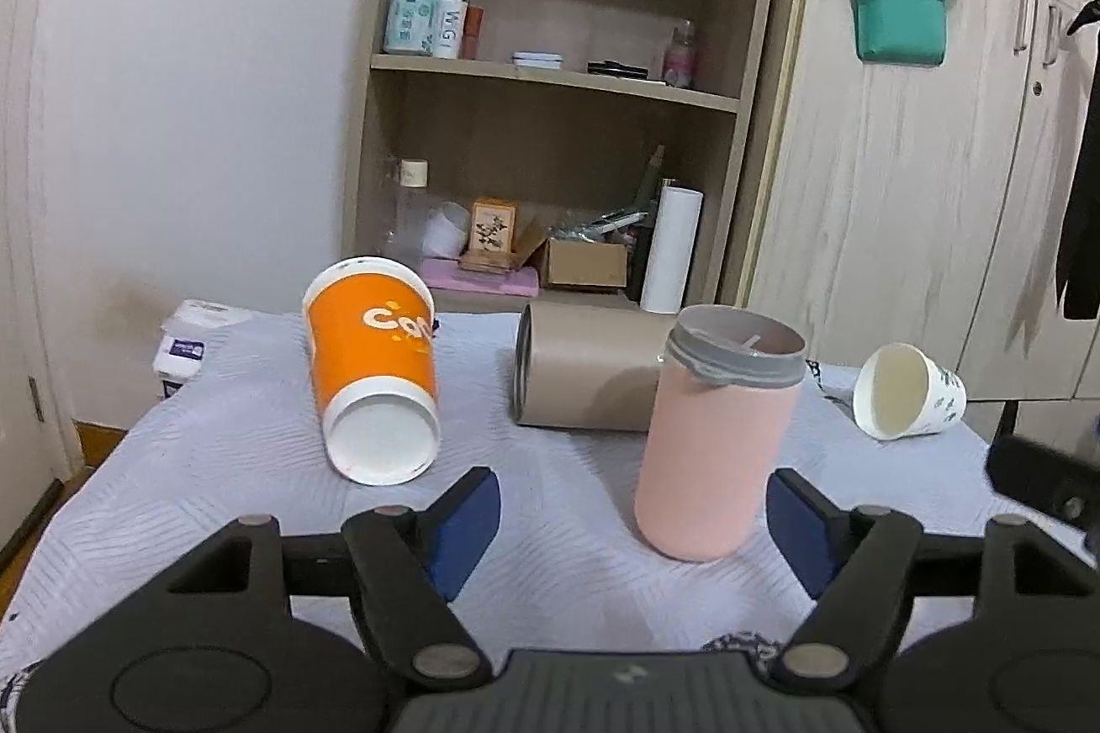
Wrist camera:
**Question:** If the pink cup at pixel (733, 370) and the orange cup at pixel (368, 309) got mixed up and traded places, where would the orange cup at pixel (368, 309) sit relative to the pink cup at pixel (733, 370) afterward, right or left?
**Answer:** Right

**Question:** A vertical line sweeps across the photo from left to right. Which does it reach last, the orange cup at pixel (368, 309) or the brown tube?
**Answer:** The brown tube

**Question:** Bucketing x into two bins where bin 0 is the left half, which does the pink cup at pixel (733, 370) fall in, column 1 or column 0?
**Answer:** Column 1

